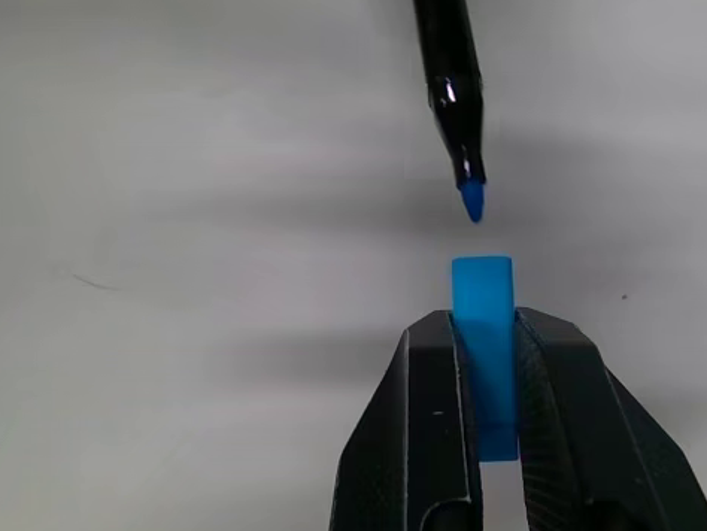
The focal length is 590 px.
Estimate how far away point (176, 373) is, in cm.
15.9
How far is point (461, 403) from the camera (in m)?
0.070
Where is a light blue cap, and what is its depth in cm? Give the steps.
Pixel: (482, 313)
Opposite edges: (482, 257), (487, 461)
Apparent size = √((487 − 482)² + (461 − 257)²) = 204 px
Actual size ≈ 3.2 cm
Depth = focal length × actual size / apparent size = 590 × 3.2 / 204 = 9.3 cm
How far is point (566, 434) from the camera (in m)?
0.065
